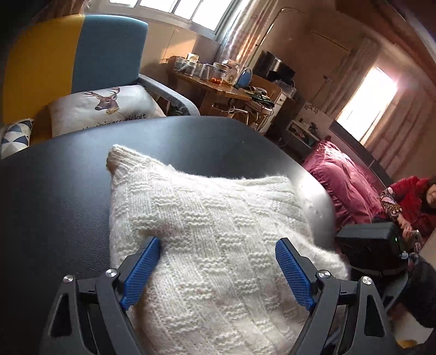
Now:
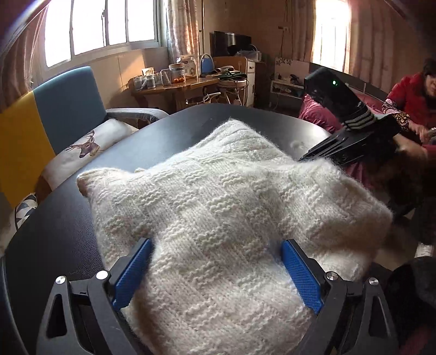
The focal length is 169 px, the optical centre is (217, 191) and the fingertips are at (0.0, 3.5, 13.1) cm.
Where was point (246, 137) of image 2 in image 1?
[291, 203]
